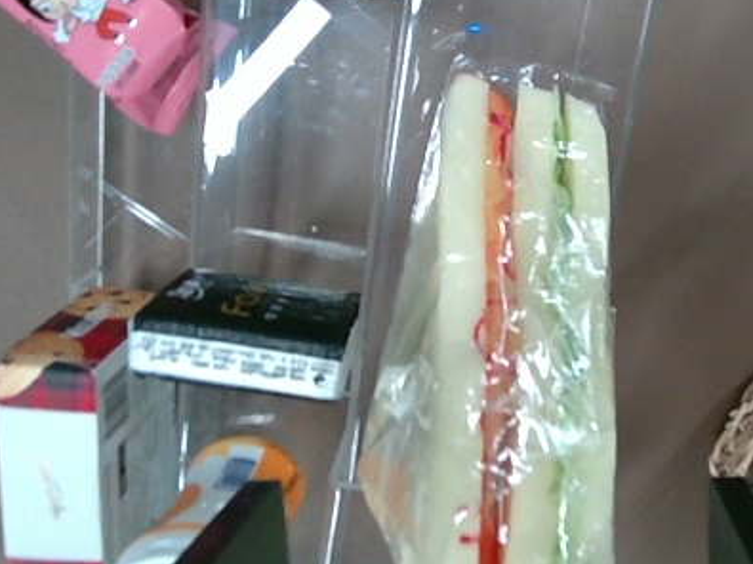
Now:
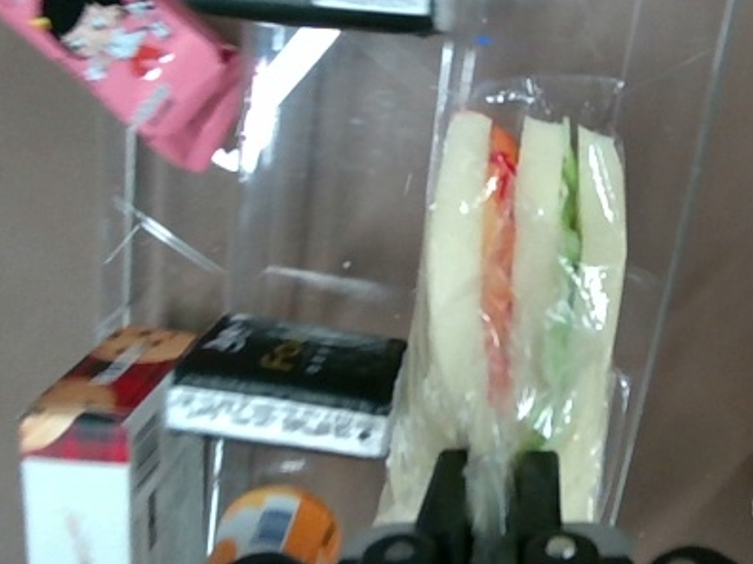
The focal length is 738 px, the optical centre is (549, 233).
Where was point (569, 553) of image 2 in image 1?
on the gripper
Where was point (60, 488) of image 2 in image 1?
[30, 435]
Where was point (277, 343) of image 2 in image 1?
[237, 293]
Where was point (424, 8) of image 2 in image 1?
out of view
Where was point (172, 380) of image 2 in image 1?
[133, 325]
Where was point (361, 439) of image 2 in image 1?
[316, 381]
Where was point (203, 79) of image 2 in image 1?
[167, 41]
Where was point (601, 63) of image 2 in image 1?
[553, 31]
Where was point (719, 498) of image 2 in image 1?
[678, 457]
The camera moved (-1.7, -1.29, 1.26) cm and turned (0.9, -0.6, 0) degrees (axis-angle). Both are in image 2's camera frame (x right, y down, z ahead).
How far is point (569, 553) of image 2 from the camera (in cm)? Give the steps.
Same point in image 1: it moves with the camera, so can't triangulate
Depth by eye ≈ 10.6 cm
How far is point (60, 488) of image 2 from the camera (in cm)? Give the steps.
Same point in image 1: (30, 435)
Lens distortion: too large to triangulate
Depth by eye ≈ 28.5 cm
